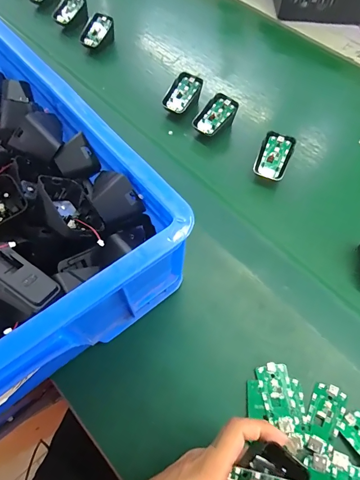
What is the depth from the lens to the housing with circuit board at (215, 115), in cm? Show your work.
Edge pixels: (232, 99), (201, 134)
Physical size across the line of sight ≈ 7.3 cm
Apparent size = √((232 − 201)² + (134 − 99)²) = 47 px
Focal length ≈ 340 px
Distance = focal length × physical size ÷ apparent size = 340 × 7.3 ÷ 47 = 52.8 cm
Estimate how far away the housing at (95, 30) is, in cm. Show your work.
Edge pixels: (97, 12), (97, 51)
Physical size across the line of sight ≈ 7.2 cm
Apparent size = 51 − 12 = 39 px
Distance = focal length × physical size ÷ apparent size = 340 × 7.2 ÷ 39 = 62.8 cm
